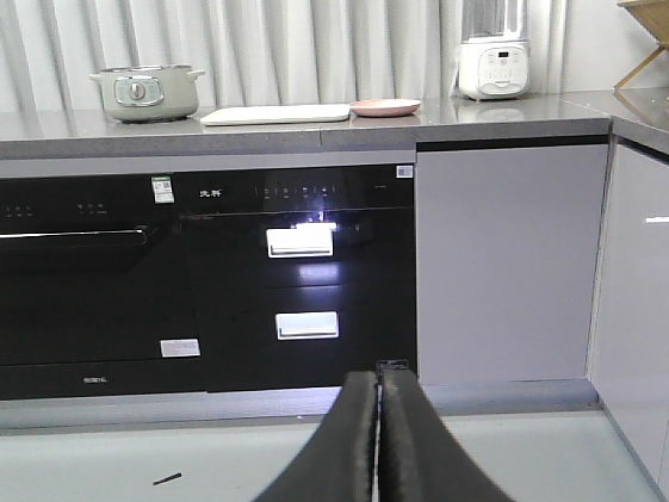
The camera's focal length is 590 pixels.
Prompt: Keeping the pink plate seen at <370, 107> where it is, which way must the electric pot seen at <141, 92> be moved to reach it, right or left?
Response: right

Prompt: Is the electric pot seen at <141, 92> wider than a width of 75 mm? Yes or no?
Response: Yes

